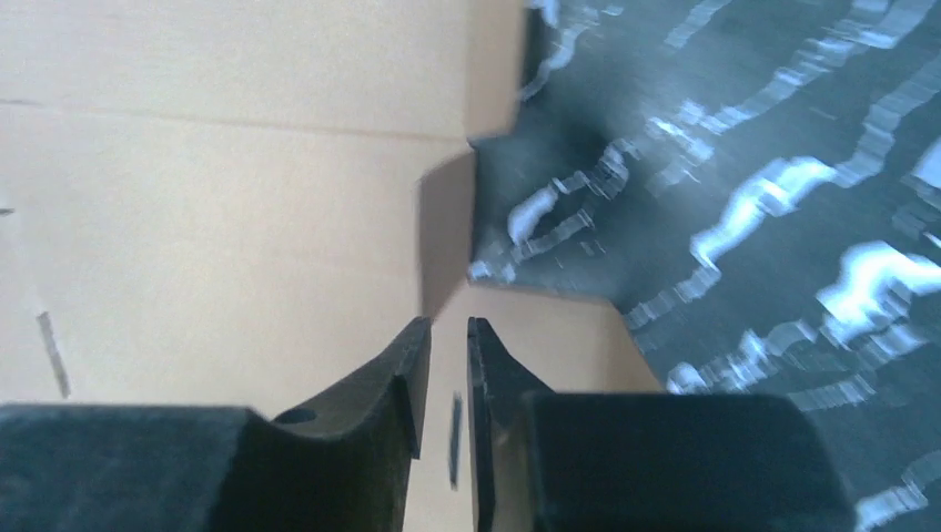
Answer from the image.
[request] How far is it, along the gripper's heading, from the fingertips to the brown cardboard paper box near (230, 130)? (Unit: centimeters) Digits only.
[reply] 10.6
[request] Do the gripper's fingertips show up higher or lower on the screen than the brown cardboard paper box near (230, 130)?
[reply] lower
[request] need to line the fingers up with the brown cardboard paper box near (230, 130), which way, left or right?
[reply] left
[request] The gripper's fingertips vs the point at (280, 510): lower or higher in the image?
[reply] higher
